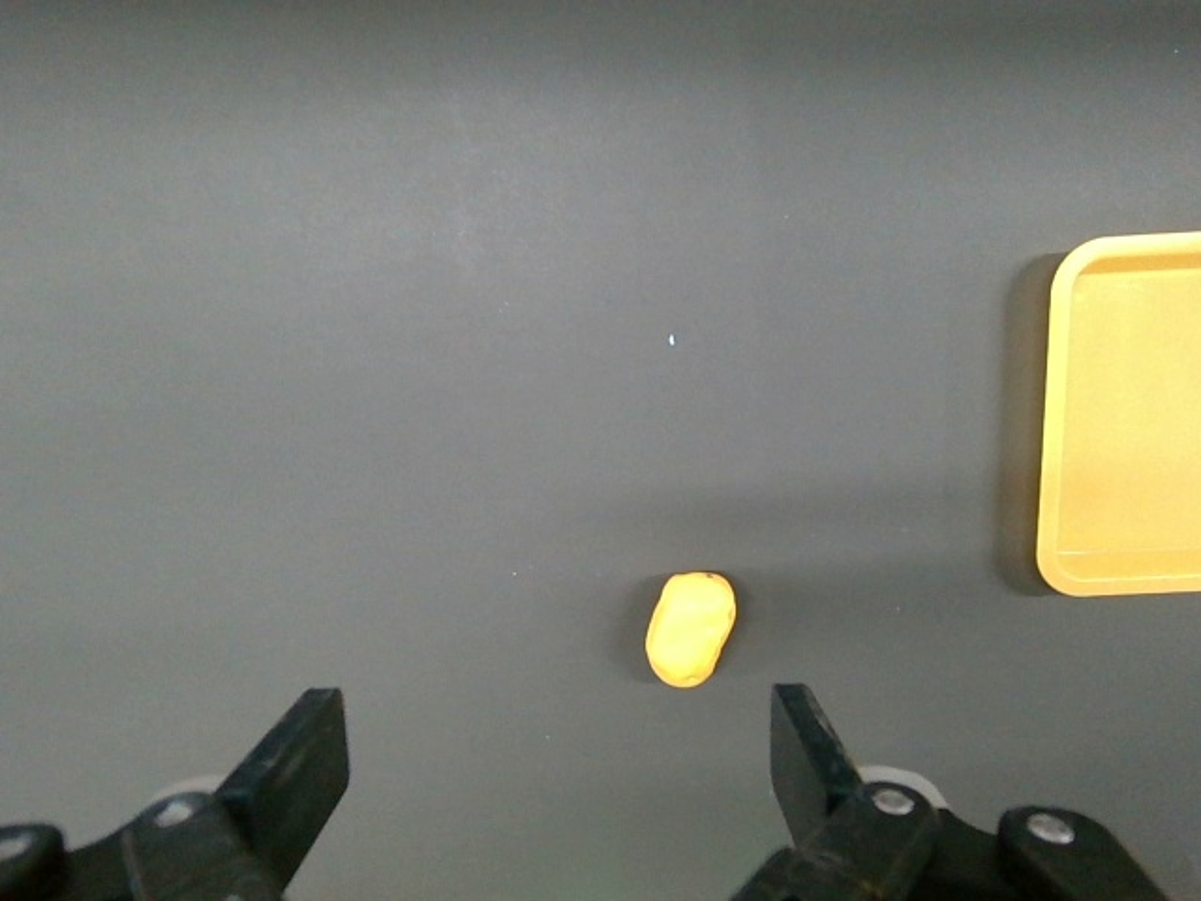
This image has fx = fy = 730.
1. What's the overall length of the potato at 689,629?
Approx. 91 mm.
2. How wide should I open the fingers to get around the potato at 689,629?
Approx. 61 mm.
